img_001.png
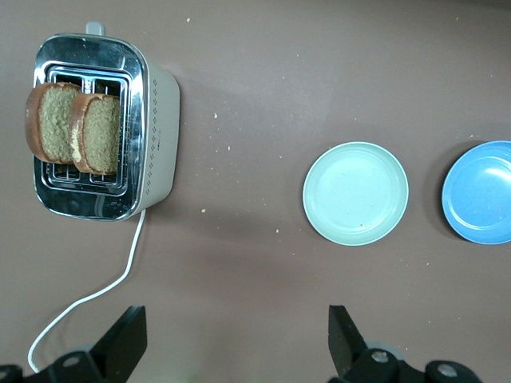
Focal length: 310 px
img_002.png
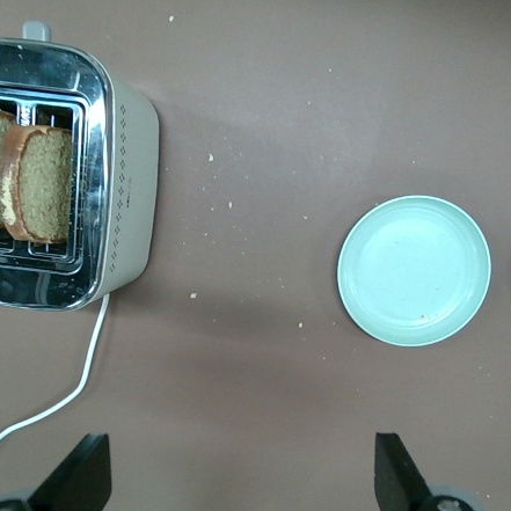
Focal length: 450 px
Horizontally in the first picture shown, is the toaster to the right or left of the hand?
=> left
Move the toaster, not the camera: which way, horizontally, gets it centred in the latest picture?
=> right
